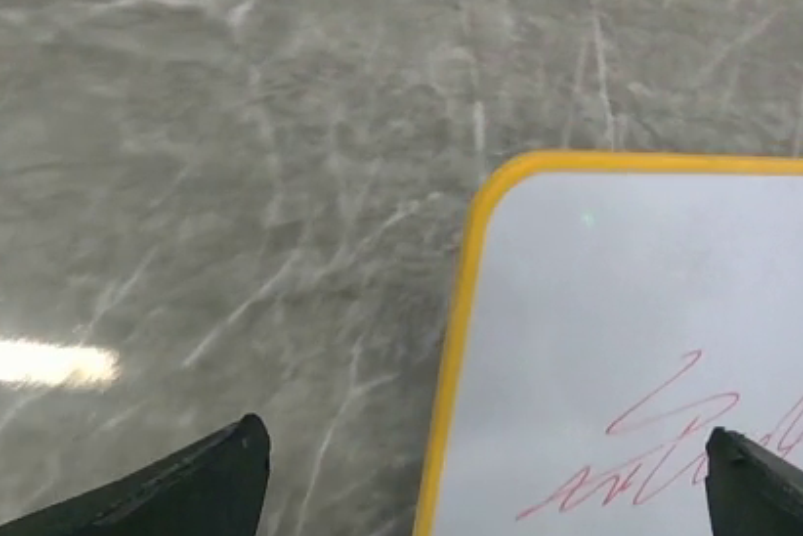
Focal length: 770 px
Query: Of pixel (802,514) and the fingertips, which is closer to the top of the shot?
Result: the fingertips
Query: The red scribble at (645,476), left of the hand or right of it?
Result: right
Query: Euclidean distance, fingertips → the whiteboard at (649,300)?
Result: 6.8 inches
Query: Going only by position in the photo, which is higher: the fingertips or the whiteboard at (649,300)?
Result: the whiteboard at (649,300)
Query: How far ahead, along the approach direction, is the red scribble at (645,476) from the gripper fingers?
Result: 4.4 inches
